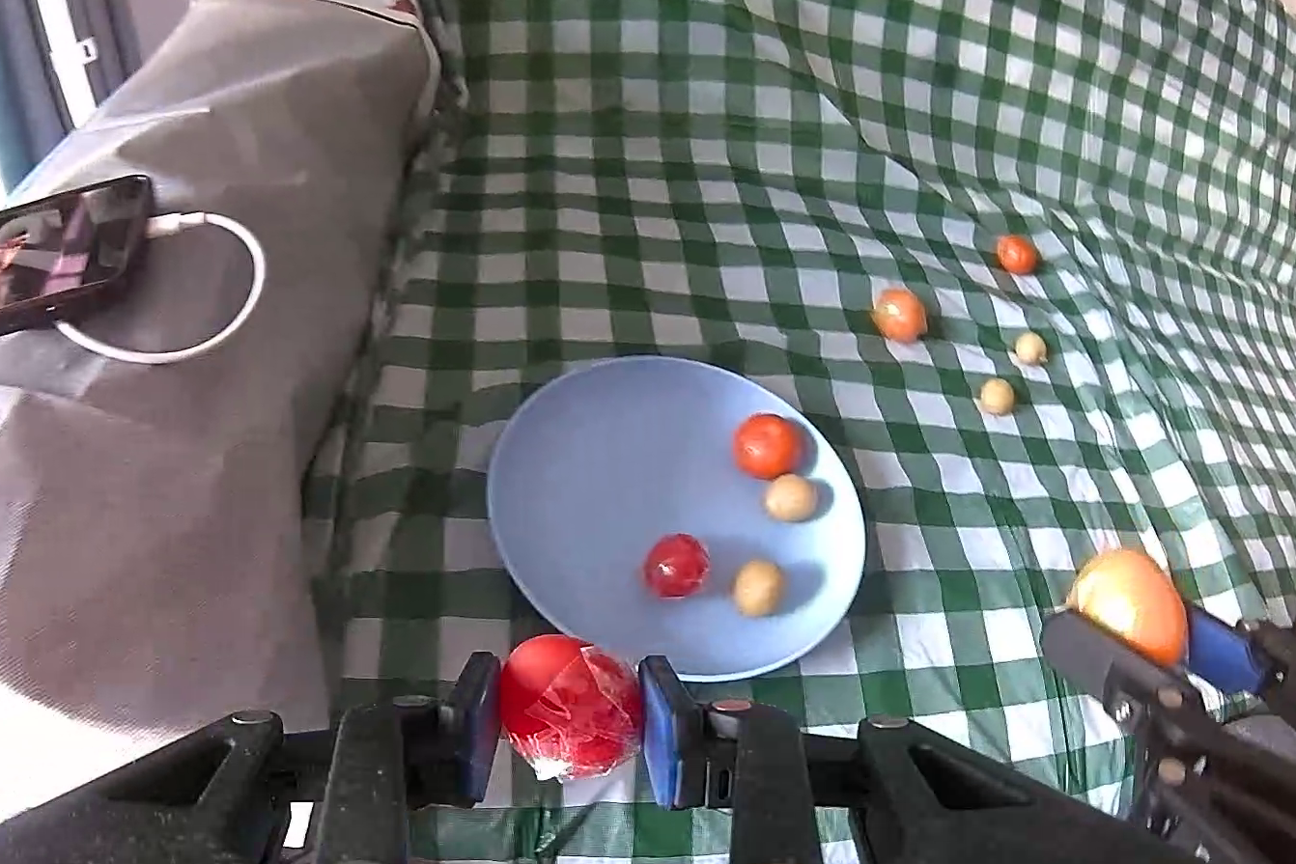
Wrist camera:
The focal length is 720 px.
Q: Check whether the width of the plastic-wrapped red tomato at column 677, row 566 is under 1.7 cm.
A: Nope
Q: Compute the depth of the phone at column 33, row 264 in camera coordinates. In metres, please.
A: 0.21 m
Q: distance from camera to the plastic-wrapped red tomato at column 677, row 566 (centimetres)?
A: 33 cm
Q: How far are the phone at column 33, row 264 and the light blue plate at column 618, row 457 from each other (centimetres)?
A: 30 cm
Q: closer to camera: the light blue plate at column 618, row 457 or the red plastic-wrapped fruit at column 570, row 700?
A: The red plastic-wrapped fruit
